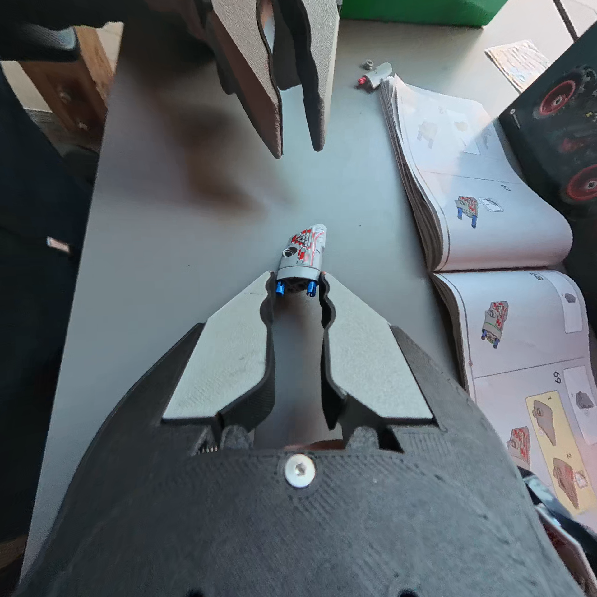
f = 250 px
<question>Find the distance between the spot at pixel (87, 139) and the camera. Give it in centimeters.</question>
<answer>approx. 93.6 cm</answer>
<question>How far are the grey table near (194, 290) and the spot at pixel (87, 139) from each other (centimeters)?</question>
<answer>approx. 122.4 cm</answer>
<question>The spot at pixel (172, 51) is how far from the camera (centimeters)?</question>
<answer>approx. 19.2 cm</answer>
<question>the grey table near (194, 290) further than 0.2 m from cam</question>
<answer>nope</answer>
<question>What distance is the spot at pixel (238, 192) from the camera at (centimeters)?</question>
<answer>approx. 17.2 cm</answer>
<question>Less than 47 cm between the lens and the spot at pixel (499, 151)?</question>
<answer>yep</answer>
